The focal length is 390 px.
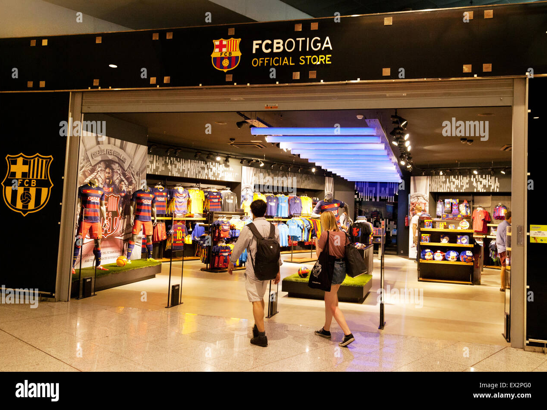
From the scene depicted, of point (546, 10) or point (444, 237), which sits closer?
point (546, 10)

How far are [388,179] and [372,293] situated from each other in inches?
295

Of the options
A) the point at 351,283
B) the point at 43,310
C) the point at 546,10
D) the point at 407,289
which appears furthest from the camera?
the point at 407,289

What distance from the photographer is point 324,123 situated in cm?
902

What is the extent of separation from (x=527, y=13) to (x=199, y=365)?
4877mm

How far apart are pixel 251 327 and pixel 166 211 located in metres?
6.57

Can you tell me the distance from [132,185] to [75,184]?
2669mm

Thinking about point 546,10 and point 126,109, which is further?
point 126,109

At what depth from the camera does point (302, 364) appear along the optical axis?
3.50 meters

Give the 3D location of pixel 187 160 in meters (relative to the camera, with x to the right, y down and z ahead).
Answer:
(-2.52, -1.32, 11.60)

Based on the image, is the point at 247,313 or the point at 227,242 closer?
the point at 247,313

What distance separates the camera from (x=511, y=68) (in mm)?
4314

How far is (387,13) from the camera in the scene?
4676 mm

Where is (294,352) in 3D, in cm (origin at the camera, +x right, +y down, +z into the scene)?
(21, 144, 385)

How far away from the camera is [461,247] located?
30.6 feet

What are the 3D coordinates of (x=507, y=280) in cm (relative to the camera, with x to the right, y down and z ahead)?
(262, 84, 440)

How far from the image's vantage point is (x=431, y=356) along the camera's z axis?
385 cm

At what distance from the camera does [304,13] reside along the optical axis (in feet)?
27.8

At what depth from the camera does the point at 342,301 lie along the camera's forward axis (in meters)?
6.66

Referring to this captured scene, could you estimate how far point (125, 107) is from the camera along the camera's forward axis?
5.71 metres

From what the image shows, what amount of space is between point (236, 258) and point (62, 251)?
3160mm

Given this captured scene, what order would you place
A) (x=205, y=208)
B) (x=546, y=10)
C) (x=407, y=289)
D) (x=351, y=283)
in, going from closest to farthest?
(x=546, y=10)
(x=351, y=283)
(x=407, y=289)
(x=205, y=208)
